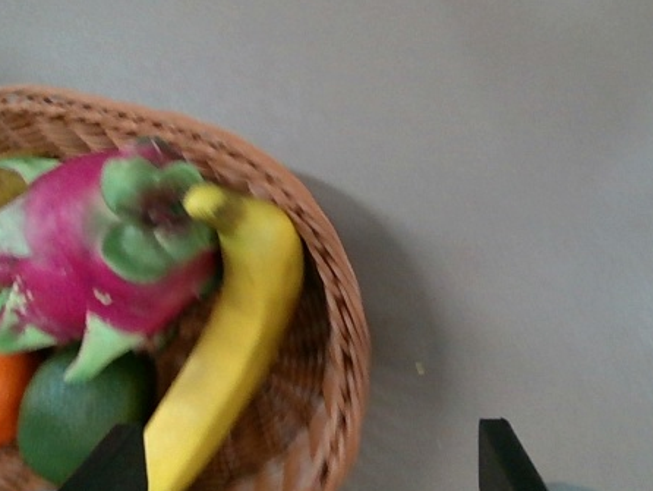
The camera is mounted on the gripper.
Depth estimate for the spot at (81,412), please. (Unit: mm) 298
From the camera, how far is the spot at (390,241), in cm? 32.8
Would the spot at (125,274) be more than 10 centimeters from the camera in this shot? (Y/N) Y
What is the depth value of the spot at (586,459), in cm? 29.1
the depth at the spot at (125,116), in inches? 12.4
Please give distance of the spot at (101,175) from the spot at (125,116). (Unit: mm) 70
